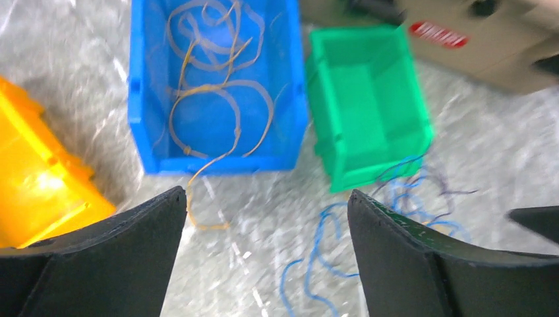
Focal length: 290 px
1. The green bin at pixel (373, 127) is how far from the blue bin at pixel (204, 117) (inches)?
approx. 8.9 inches
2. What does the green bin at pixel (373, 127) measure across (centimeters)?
approx. 12.7 centimeters
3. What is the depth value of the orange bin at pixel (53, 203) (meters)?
approx. 0.301 meters
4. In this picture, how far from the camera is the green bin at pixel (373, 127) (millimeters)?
approx. 394 millimeters
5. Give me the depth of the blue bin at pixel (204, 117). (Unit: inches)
approx. 13.8 inches
